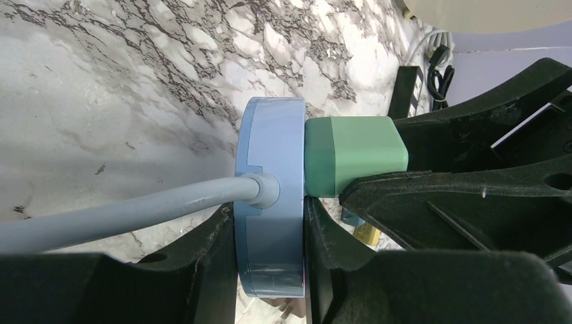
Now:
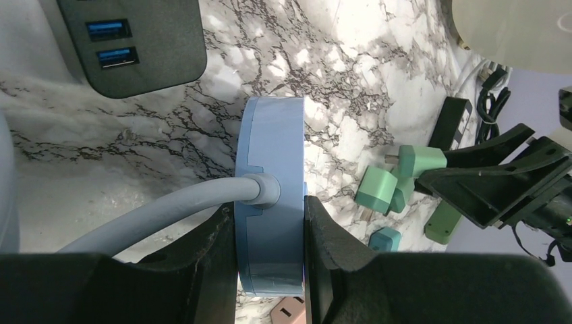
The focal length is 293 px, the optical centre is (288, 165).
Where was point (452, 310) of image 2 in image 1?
on the gripper
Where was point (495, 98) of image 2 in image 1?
[441, 75]
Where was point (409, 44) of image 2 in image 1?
[360, 2]
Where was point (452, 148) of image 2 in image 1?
[410, 114]
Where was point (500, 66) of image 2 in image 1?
[442, 42]
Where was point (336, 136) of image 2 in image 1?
[300, 76]
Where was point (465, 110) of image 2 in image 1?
[418, 76]
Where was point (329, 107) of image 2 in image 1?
[290, 42]
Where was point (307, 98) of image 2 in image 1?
[268, 25]
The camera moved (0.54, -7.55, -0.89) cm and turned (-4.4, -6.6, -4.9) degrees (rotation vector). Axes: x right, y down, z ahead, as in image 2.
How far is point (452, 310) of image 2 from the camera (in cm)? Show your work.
Same point in image 1: it moves with the camera, so can't triangulate
Depth ~ 3.1 cm
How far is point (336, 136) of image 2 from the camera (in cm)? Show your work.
Same point in image 1: (300, 76)
Lens distortion: small
Corrected for the turn = (300, 76) rotated by (4.4, 6.6, 4.9) degrees = (344, 52)
Parallax in y = 52 - 136 = -84 px
Pixels from centre = 52 - 165 = -113 px
Depth = (focal length * move down - pixels from centre * move ahead) / parallax = (293 * (-7.55) - (-113) * (-0.89)) / (-84) = (-2212.15 - 100.57) / (-84) = -2312.72 / (-84) = 27.5 cm
